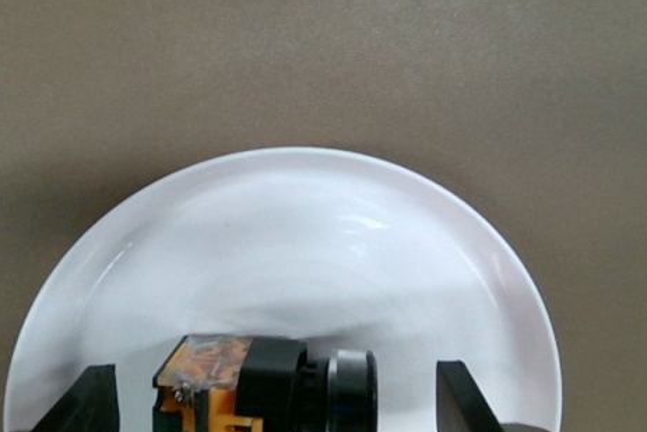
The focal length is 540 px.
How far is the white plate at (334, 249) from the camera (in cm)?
17.8
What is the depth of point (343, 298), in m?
0.193
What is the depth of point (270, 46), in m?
0.183
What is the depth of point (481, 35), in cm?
18.8
